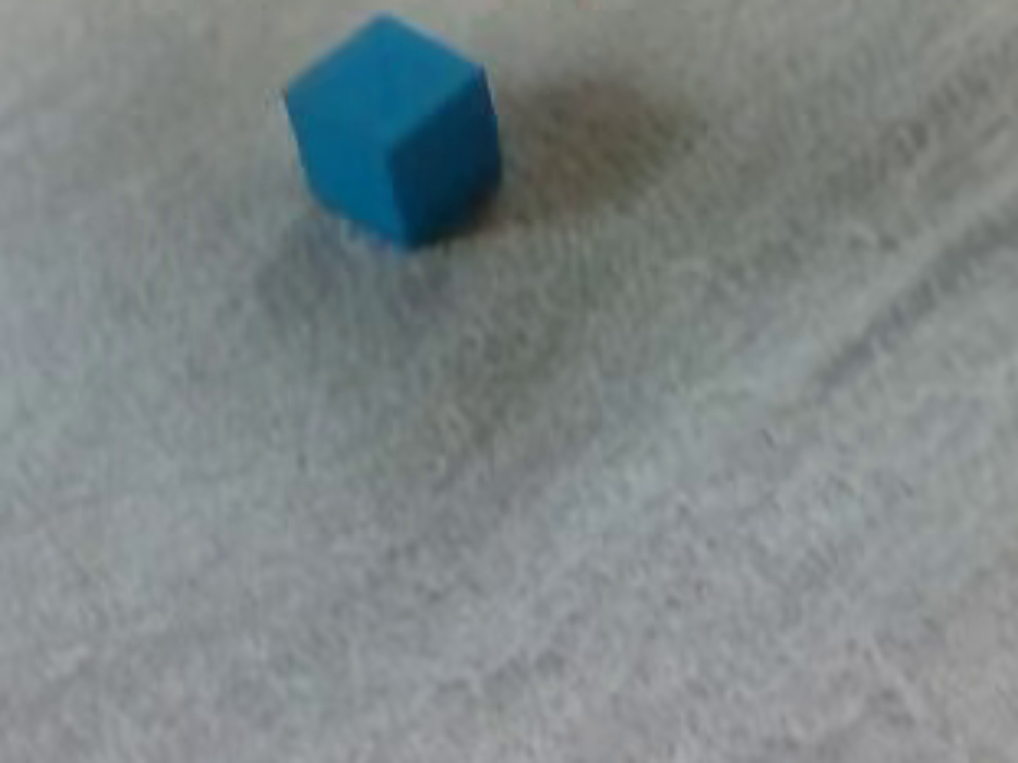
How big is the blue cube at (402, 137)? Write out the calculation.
True span ~ 5.9 cm
Edges: (336, 49), (466, 222)
Apparent span = sqrt((466 - 336)**2 + (222 - 49)**2) = 216 px
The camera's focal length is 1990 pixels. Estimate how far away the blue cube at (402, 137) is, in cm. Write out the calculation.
Depth = focal length * true span / apparent span = 1990 * 5.9 / 216 = 54.4 cm
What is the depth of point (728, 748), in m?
0.44
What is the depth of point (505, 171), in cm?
56.9
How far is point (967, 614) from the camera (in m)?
0.46
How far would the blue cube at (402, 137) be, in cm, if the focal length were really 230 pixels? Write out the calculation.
Depth = focal length * true span / apparent span = 230 * 5.9 / 216 = 6.3 cm
